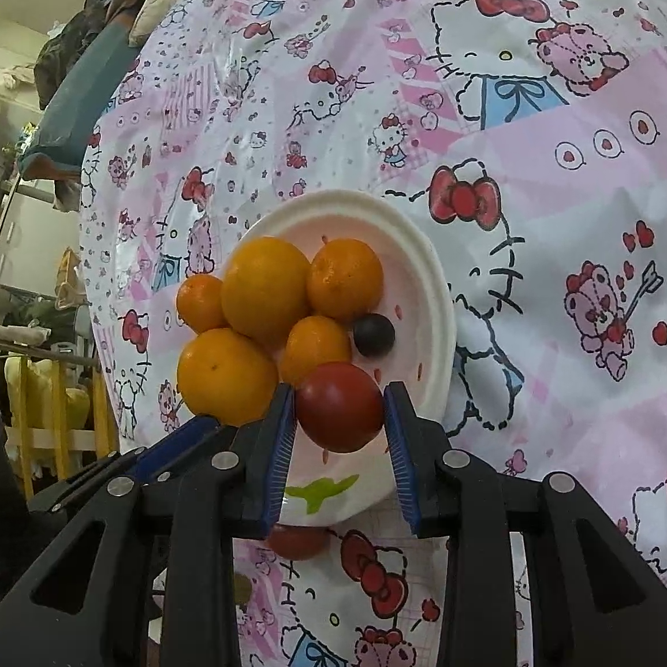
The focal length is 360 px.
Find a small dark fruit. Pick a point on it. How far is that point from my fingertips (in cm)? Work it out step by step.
Where the fingertips would meet: pixel (342, 402), depth: about 12.9 cm
Small dark fruit: pixel (374, 332), depth: about 17.6 cm
Ahead = object depth - fingertip depth = 17.6 - 12.9 = 4.7 cm
Right of the fingertips: about 1.6 cm
Down from the fingertips: about -2.3 cm
Straight-line distance = sqrt(ahead^2 + right^2 + down^2) = sqrt(4.7^2 + 1.6^2 + (-2.3)^2) = 5.5 cm
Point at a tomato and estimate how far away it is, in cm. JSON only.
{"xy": [339, 402], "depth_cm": 11.0}
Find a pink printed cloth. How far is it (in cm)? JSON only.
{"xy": [582, 103], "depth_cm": 12.6}
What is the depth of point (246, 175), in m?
0.274
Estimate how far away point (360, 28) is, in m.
0.235
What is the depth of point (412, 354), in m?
0.174
